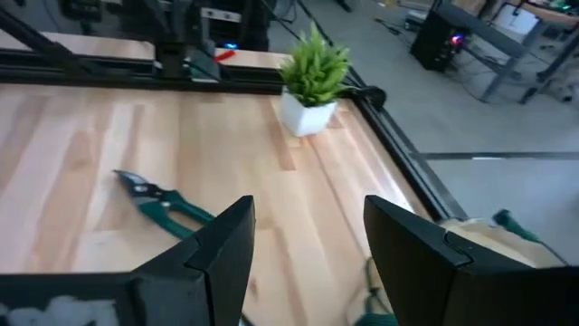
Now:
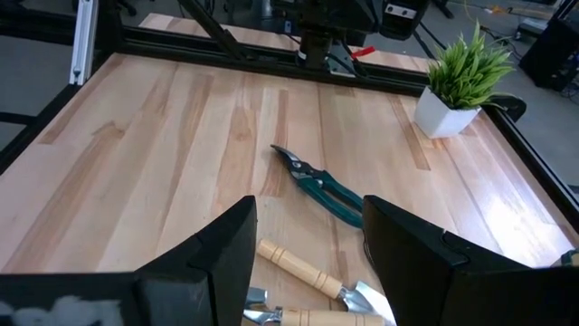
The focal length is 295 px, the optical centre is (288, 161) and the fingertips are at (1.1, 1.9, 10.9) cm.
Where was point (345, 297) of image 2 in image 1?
out of view
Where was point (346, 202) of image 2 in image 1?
[199, 221]
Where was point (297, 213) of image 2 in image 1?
[139, 245]
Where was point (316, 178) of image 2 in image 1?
[162, 201]
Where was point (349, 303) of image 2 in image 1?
out of view
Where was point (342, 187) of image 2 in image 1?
[191, 206]
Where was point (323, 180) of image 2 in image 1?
[171, 201]
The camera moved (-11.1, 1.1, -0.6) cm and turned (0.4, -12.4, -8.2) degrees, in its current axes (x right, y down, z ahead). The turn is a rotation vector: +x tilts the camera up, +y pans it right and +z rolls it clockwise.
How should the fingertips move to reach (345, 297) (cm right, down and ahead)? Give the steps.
Match in image 1: out of view, so can't triangulate
Depth ≈ 27.8 cm
Right of the camera = (x − centre x) × depth / focal length = (345 − 288) × 27.8 / 295 = 5.4 cm
Down from the camera = (y − centre y) × depth / focal length = (297 − 161) × 27.8 / 295 = 12.8 cm
From the fingertips = (right, down, depth) − fingertips = (5.4, 12.8, 27.8) − (1.1, 1.9, 10.9) = (4.3, 10.9, 16.9) cm
Is that point where the fingertips would close? no
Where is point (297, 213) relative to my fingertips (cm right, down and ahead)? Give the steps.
Match in image 1: (139, 245)
Lens distortion: small
Without the rotation = (139, 245) rotated by (-0.4, 12.4, 8.2) degrees = (202, 224)
Disparity in x = 202 − 297 = -95 px
Pixels from centre = 202 − 288 = -86 px
Depth = (focal length × move right − pixels from centre × move ahead) / disparity = (295 × (-11.1) − (-86) × (-0.6)) / (-95) = (-3274.5 − 51.6) / (-95) = -3326.1 / (-95) = 35.0 cm
Right of the camera = (x − centre x) × depth / focal length = (297 − 288) × 35.0 / 295 = 1.1 cm
Down from the camera = (y − centre y) × depth / focal length = (213 − 161) × 35.0 / 295 = 6.2 cm
From the fingertips = (right, down, depth) − fingertips = (1.1, 6.2, 35.0) − (1.1, 1.9, 10.9) = (0.0, 4.3, 24.1) cm
Is that point where the fingertips would close? no
